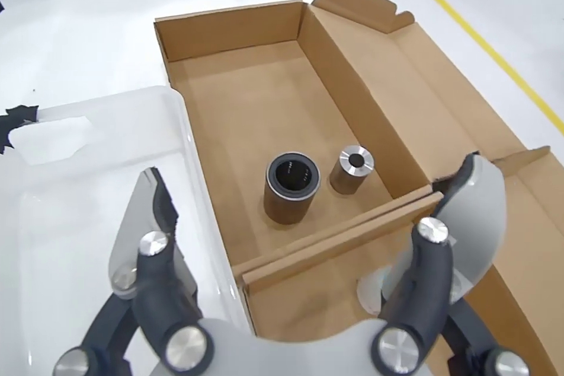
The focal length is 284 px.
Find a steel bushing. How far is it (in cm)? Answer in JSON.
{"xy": [354, 170], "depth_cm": 30.4}
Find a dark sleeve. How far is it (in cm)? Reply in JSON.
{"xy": [288, 192], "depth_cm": 25.7}
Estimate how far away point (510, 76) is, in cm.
164.4
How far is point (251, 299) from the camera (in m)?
0.269
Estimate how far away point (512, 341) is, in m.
0.249
